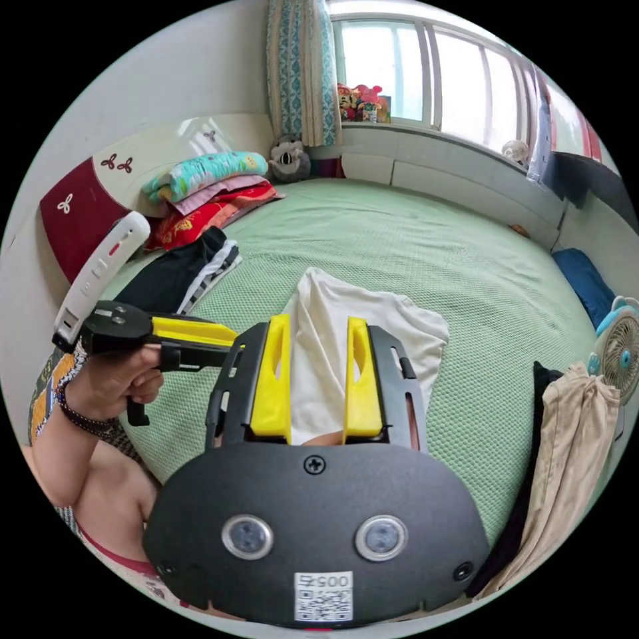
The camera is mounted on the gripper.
(1) the camera and the surface at column 219, row 264 more than 20 cm apart?
Solution: Yes.
(2) the camera and the surface at column 458, row 325 more than 44 cm apart?
Solution: No.
(3) the camera and the surface at column 265, row 169 more than 50 cm apart?
Solution: Yes.
(4) the camera and the surface at column 455, row 430 more than 30 cm apart?
Solution: No.
(5) the camera and the surface at column 417, row 190 more than 200 cm apart?
Solution: No.
(6) the camera and the surface at column 226, row 203 more than 40 cm apart?
Solution: Yes.
(7) What's the spatial distance between the surface at column 417, row 190 and the surface at column 455, row 430? (in cm) Number only.
Solution: 143.7
(8) Distance of the surface at column 476, row 325 from the lens? (in cm) Number only.
Solution: 28.5
